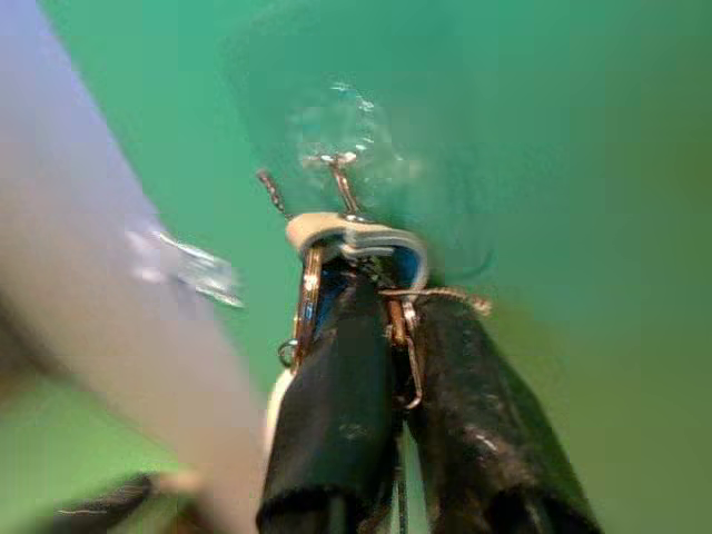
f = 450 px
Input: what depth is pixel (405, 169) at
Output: 3.5 in
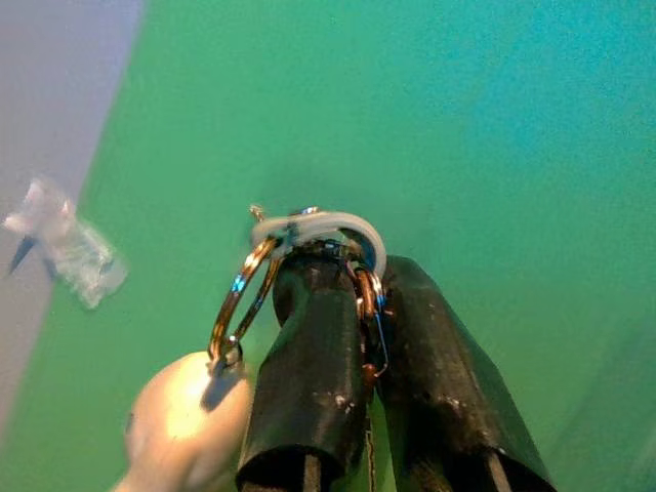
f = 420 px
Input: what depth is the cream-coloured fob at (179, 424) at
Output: 3.5 in
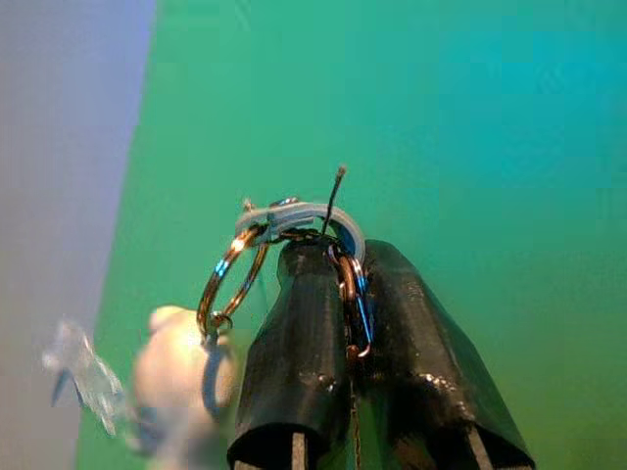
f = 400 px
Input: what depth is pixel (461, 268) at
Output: 3.7 in
